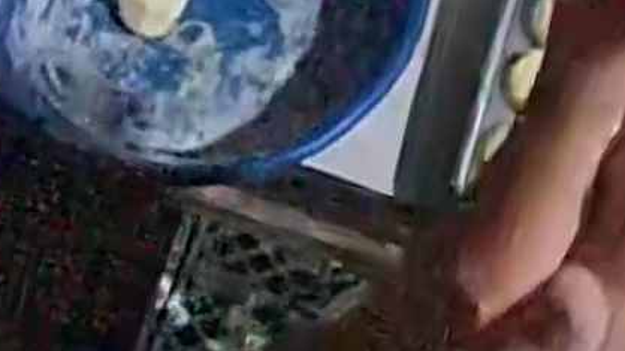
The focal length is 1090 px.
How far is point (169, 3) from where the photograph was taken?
647 millimetres

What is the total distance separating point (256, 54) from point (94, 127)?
0.103 m

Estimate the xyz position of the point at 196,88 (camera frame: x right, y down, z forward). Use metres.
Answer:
(-0.068, -0.051, 0.644)

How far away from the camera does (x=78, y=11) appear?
2.145 feet

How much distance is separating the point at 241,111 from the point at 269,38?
0.048 m

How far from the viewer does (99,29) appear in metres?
0.641

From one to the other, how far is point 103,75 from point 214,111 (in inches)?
2.65

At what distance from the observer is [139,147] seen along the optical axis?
24.90 inches

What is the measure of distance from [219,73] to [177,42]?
0.031 m

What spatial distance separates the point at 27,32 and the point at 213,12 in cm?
10.7

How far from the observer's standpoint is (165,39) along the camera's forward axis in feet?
2.119

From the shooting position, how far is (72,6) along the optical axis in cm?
65.9

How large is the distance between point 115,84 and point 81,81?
0.066ft

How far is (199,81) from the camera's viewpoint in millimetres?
644

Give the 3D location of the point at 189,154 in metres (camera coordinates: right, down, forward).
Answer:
(-0.072, -0.012, 0.635)

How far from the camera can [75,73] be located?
0.640 metres

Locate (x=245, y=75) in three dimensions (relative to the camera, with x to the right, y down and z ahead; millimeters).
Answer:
(-39, -59, 646)

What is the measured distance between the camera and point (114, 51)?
0.640 meters
